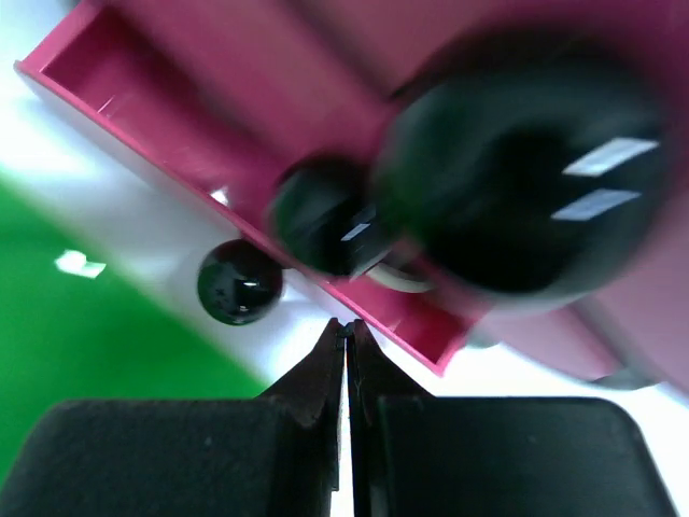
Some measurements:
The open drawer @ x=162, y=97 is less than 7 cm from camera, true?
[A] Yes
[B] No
B

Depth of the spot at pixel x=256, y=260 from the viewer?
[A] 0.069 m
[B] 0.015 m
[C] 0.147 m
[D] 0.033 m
C

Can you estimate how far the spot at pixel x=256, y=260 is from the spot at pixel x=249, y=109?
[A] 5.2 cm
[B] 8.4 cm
A

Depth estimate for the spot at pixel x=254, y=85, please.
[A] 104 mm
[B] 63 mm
A

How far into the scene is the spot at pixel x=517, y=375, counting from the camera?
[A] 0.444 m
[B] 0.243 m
B

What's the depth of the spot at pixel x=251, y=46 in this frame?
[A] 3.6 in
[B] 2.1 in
A

